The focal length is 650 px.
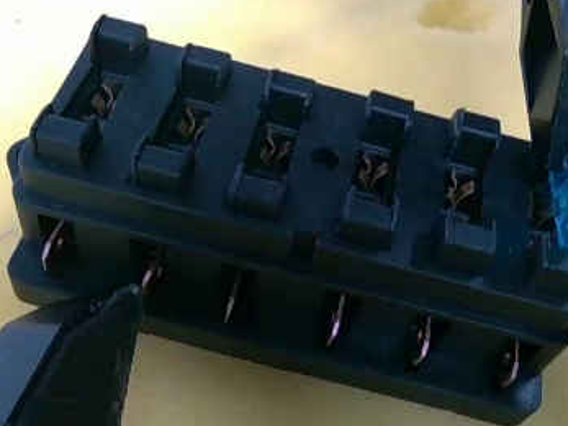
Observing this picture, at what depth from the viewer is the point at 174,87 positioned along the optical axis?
0.110 meters

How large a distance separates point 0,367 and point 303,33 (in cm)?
12.9

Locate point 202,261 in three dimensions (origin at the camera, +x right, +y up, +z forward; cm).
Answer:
(-1.3, -0.8, 10.6)

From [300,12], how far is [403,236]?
3.87 inches

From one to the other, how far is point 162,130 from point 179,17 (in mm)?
76

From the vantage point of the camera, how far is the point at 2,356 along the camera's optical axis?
6.9cm

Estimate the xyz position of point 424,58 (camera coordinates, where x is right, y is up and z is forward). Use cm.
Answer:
(3.7, 4.1, 17.2)

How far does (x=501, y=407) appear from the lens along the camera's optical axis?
0.356 feet

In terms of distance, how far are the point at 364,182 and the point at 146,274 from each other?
0.129ft

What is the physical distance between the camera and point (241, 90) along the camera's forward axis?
113 mm

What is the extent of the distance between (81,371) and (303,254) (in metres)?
0.041

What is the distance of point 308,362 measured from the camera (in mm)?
113

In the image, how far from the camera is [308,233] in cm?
10.1

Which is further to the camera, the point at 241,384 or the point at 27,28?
the point at 27,28

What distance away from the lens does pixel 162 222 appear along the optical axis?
104 millimetres

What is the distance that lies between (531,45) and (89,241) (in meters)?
0.080

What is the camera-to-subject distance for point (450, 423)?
11.6 centimetres

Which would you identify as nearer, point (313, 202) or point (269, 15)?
point (313, 202)

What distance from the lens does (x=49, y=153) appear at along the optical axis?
103 mm

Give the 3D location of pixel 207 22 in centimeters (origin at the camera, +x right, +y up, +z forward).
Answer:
(-2.0, 5.0, 17.4)

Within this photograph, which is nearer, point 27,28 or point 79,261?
point 79,261
